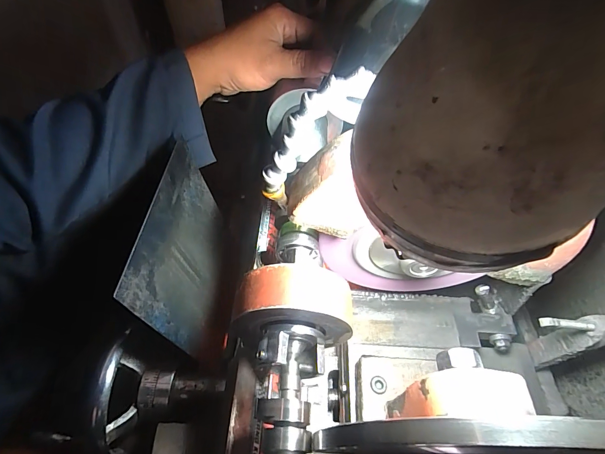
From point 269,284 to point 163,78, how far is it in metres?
0.236

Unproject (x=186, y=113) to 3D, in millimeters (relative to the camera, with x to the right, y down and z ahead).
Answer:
(-117, -114, 342)

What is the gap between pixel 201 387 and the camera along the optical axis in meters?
0.338

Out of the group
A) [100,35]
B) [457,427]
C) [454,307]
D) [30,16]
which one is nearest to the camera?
[457,427]

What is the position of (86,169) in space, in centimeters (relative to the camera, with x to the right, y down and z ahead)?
(-19.3, -5.1, 30.3)

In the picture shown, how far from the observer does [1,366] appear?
338mm

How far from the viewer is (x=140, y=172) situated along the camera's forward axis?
1.090 feet

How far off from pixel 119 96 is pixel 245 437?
29.6 cm

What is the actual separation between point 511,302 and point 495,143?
33.7 cm

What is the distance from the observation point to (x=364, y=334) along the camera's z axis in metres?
0.330

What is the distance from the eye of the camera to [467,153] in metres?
0.076

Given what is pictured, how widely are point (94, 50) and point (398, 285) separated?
177.4cm

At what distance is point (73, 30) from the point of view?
139.4cm

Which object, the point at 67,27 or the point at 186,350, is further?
the point at 67,27

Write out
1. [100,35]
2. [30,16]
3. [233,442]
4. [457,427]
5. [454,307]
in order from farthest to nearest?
1. [100,35]
2. [30,16]
3. [454,307]
4. [233,442]
5. [457,427]

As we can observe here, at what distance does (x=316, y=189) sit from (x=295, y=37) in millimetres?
211

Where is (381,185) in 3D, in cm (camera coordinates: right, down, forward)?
(2.3, -1.2, 9.8)

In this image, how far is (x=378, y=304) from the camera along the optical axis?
0.349 metres

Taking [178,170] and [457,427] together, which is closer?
[457,427]

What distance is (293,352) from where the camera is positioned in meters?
0.218

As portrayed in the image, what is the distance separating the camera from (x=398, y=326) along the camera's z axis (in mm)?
337

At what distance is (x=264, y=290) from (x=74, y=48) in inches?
70.04

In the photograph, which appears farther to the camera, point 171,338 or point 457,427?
point 171,338
